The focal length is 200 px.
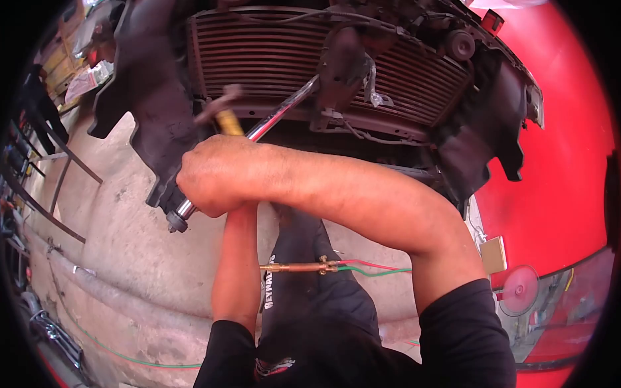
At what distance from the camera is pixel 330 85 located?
0.335 metres

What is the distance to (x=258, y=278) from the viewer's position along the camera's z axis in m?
0.339

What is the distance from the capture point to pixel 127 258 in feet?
2.520

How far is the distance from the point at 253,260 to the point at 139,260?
991 millimetres

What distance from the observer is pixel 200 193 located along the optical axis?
0.193 metres

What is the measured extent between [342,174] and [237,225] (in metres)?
0.207

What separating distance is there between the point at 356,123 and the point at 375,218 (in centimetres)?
39.3

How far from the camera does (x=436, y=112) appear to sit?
0.445 metres

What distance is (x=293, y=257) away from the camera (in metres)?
0.637

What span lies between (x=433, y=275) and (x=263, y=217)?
0.895 metres

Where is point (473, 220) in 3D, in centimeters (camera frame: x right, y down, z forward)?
(136.3, 20.7, 127.7)

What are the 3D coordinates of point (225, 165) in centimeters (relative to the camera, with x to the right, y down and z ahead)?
(-8.4, -2.9, 18.6)

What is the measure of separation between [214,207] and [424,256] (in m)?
0.236

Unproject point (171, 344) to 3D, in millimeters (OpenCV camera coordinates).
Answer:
(-697, 744, 617)

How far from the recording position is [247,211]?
320 mm

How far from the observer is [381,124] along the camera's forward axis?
1.675 feet

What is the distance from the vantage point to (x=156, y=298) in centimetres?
72.7
